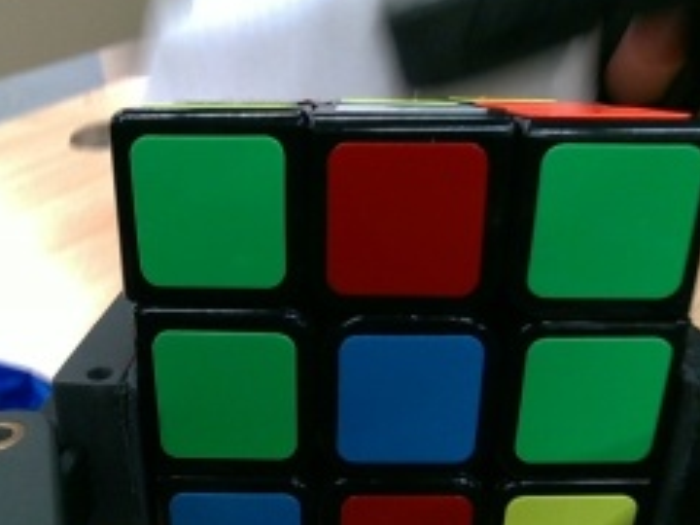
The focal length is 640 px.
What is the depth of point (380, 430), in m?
0.071
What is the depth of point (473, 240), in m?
0.064
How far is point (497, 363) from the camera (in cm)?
6.8
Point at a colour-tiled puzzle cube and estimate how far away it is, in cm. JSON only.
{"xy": [412, 263], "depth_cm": 6.5}
